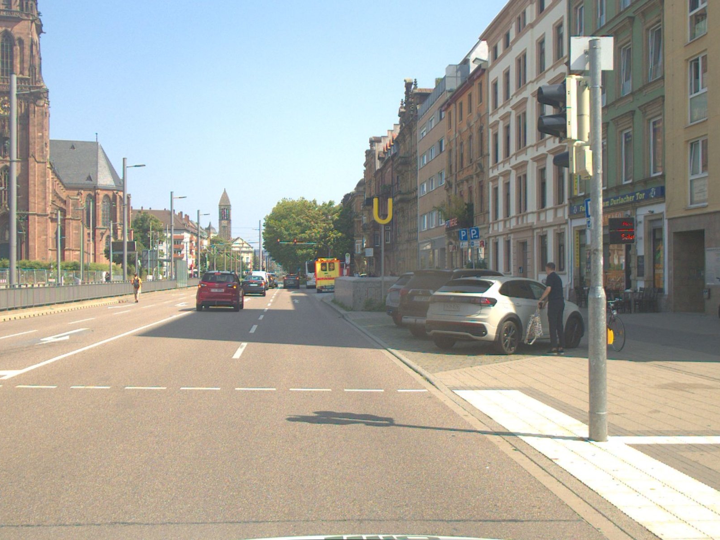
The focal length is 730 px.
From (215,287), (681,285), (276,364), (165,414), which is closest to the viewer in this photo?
(165,414)

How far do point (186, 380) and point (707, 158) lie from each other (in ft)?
66.6

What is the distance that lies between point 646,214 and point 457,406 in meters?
22.9

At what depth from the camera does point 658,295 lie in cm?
2740

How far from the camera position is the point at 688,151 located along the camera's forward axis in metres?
25.5

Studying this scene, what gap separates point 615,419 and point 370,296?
73.2 feet

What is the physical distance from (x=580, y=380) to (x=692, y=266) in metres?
18.2

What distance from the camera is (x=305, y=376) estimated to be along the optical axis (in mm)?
10460

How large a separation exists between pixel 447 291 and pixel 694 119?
15715mm

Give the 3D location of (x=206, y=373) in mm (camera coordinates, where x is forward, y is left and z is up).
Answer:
(10795, 2291, -1473)

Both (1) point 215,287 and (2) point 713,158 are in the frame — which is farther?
(1) point 215,287

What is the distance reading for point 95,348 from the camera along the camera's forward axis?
1396 centimetres

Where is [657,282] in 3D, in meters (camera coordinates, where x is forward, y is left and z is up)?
(28.40, -11.52, -0.46)

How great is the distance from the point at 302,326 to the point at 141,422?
14.4 metres

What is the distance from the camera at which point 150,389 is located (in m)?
9.22

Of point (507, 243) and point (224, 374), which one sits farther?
point (507, 243)

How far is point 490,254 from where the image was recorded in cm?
4998

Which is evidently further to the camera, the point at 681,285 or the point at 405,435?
the point at 681,285

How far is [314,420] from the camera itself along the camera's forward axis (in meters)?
7.50

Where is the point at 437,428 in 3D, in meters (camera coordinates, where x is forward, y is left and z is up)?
(7.14, -0.75, -1.47)

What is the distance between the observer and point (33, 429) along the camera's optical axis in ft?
21.9

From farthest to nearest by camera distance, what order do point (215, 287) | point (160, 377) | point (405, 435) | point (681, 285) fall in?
point (215, 287) → point (681, 285) → point (160, 377) → point (405, 435)

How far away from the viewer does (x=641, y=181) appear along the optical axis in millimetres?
28668
